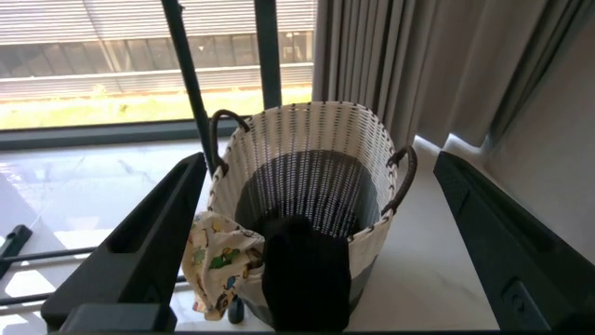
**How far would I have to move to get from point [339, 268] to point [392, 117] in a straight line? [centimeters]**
78.0cm

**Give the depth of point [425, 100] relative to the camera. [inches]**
41.1in

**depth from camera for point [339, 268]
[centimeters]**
40.5cm

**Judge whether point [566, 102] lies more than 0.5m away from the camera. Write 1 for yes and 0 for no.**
1

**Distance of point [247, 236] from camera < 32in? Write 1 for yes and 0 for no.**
1

